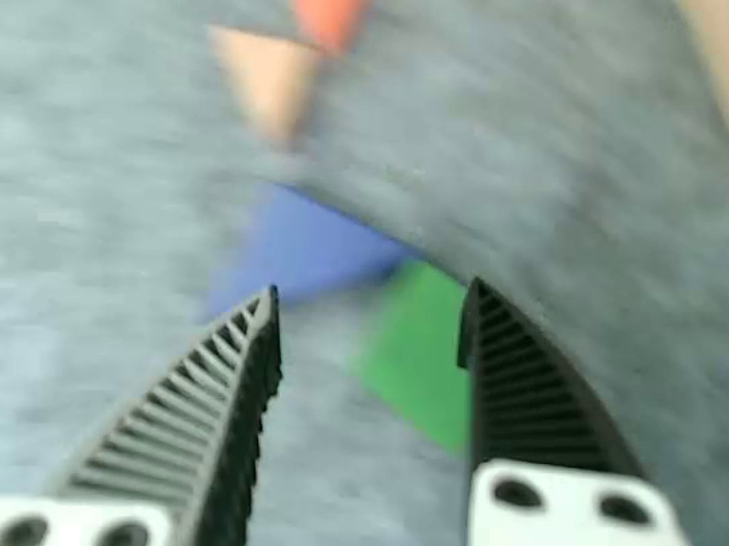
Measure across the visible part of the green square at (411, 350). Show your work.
Physical size ≈ 3.9 cm
Endpoints: (411, 264), (411, 424)
Size in pixels = 424 - 264 = 160 px
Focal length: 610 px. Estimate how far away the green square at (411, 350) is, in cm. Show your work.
Depth = focal length × physical size / size in pixels = 610 × 3.9 / 160 = 14.9 cm
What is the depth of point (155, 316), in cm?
18.2
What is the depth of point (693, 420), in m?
0.136
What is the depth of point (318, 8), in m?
0.177
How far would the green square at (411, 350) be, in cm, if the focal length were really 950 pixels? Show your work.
Depth = focal length × physical size / size in pixels = 950 × 3.9 / 160 = 23.2 cm
